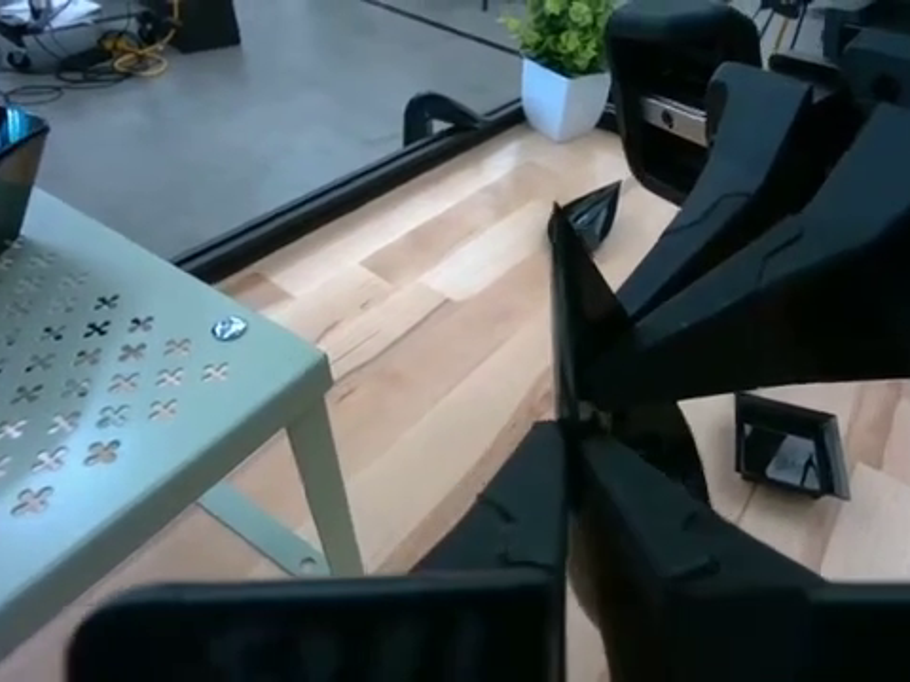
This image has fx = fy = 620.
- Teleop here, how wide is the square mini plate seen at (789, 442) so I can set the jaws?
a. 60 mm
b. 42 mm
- a
